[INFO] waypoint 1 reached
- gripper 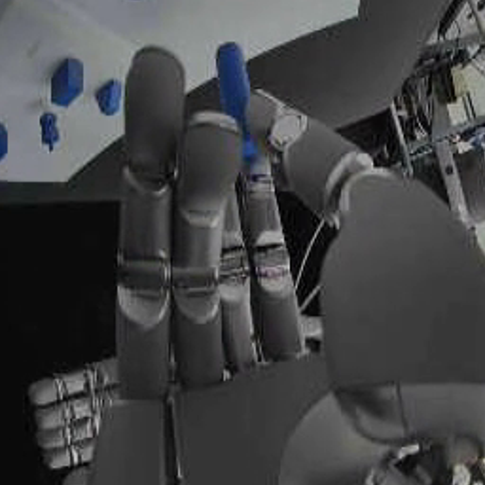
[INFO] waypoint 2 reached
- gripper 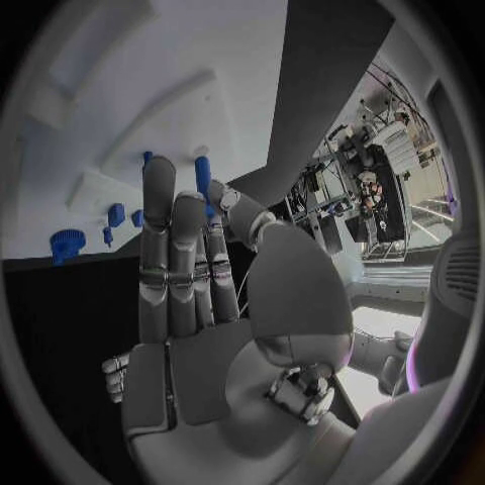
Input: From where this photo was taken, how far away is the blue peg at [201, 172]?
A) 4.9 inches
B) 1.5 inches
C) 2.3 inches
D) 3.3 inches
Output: A
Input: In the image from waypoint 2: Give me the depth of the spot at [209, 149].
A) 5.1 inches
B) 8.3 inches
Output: A
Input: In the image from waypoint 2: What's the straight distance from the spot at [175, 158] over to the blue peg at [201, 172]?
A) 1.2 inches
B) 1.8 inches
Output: A
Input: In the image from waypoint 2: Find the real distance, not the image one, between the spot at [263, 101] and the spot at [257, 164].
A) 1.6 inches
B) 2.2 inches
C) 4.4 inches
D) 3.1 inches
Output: C
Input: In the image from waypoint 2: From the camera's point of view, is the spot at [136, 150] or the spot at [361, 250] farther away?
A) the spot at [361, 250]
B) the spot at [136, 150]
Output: A
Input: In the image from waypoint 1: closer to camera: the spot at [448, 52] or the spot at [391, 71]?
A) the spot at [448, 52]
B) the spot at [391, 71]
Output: B
